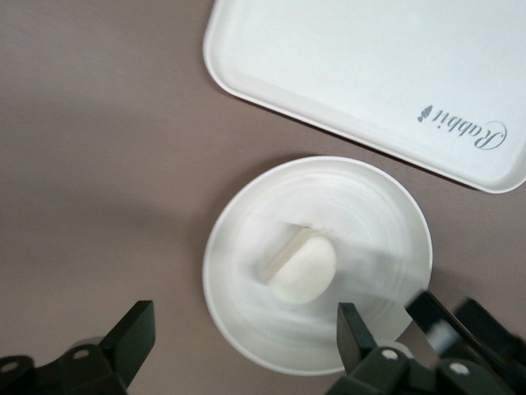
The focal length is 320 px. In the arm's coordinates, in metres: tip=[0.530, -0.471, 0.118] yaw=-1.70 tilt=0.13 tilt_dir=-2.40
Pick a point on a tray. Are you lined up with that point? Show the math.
Tray: pixel (345, 91)
Going straight down, the gripper lands at: (240, 249)
Gap right in the image ≈ 0.091 m
Gap up in the image ≈ 0.133 m
Image right, in the arm's axes = (cos(yaw), sin(yaw)) = (cos(-1.70), sin(-1.70)) = (-0.129, -0.992)
Image up, in the arm's axes = (-sin(yaw), cos(yaw)) = (0.992, -0.129)
Move = gap right × image right + gap up × image up = 0.091 × (-0.129, -0.992) + 0.133 × (0.992, -0.129) = (0.120, -0.107) m
Target = tip + move = (0.530, -0.471) + (0.120, -0.107) = (0.650, -0.578) m
Distance to move = √(0.120² + (-0.107)²) = 0.161 m
Lined up (within 0.02 m)? 0.161 ≥ 0.02, so no
